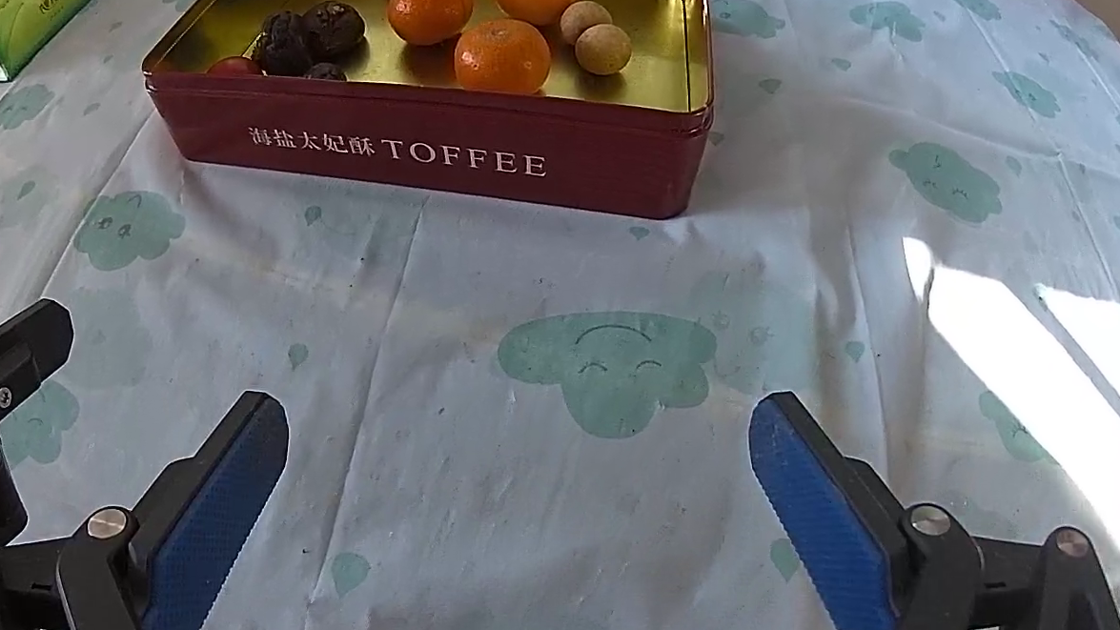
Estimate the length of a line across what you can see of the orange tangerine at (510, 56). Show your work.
Actual span ≈ 4.2 cm
Opposite edges: (454, 51), (551, 60)
Span in pixels = √((551 - 454)² + (60 - 51)²) = 97 px
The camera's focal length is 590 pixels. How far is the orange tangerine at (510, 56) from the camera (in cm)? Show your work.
Distance from the camera = focal length × actual span / span in pixels = 590 × 4.2 / 97 = 25.5 cm
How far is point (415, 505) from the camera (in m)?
0.16
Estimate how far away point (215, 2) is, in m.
0.25
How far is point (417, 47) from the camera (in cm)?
28.6
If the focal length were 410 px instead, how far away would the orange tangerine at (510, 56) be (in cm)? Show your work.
Distance from the camera = focal length × actual span / span in pixels = 410 × 4.2 / 97 = 17.8 cm
